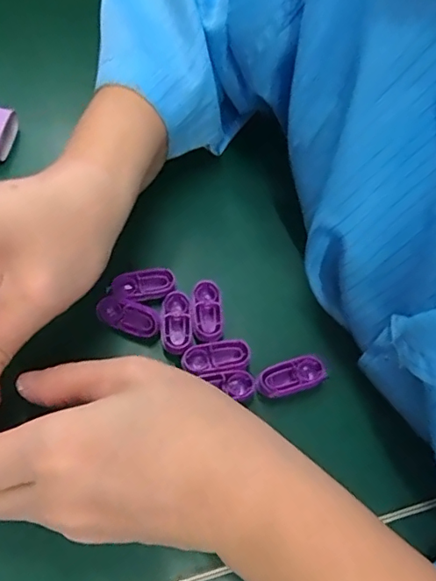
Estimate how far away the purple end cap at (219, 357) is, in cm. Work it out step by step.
Edges: (180, 361), (250, 352)
Real size ≈ 3.5 cm
Size in pixels = √((250 - 180)² + (361 - 352)²) = 71 px
Focal length ≈ 510 px
Distance = focal length · real size / size in pixels = 510 · 3.5 / 71 = 25.1 cm
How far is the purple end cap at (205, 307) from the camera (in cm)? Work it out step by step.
Edges: (206, 279), (208, 342)
Real size ≈ 3.3 cm
Size in pixels = √((208 - 206)² + (342 - 279)²) = 63 px
Distance = focal length · real size / size in pixels = 510 · 3.3 / 63 = 26.7 cm
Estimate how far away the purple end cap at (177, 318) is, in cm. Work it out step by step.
Edges: (173, 290), (178, 355)
Real size ≈ 3.4 cm
Size in pixels = √((178 - 173)² + (355 - 290)²) = 65 px
Distance = focal length · real size / size in pixels = 510 · 3.4 / 65 = 26.7 cm
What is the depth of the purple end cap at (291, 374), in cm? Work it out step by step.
Edges: (256, 388), (325, 367)
Real size ≈ 3.6 cm
Size in pixels = √((325 - 256)² + (388 - 367)²) = 72 px
Distance = focal length · real size / size in pixels = 510 · 3.6 / 72 = 25.5 cm
